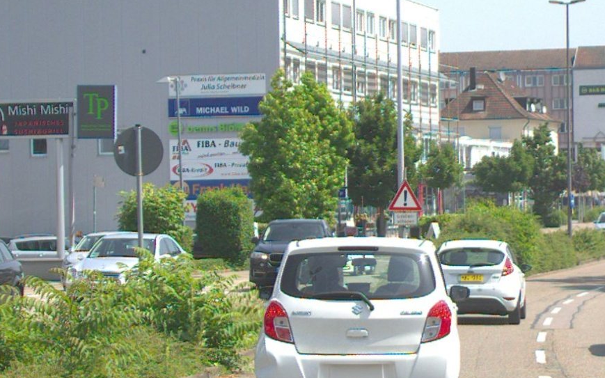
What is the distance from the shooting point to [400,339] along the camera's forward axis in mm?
17986

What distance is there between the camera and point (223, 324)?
2602 centimetres

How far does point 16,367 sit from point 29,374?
702 mm

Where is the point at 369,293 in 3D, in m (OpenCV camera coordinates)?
(0.52, 0.81, 18.61)

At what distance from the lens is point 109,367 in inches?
733

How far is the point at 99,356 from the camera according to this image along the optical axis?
18781mm

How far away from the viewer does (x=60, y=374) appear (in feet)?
59.7

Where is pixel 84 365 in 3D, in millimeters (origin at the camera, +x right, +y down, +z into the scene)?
(-1672, 1343, 18319)

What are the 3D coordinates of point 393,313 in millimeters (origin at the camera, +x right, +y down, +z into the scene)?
(689, 938, 18013)

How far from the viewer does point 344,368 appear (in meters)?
18.0

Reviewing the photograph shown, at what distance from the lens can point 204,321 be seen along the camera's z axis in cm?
2647

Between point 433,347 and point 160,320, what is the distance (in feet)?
15.9

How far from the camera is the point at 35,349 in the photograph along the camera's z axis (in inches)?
749

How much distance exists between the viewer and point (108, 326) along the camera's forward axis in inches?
727
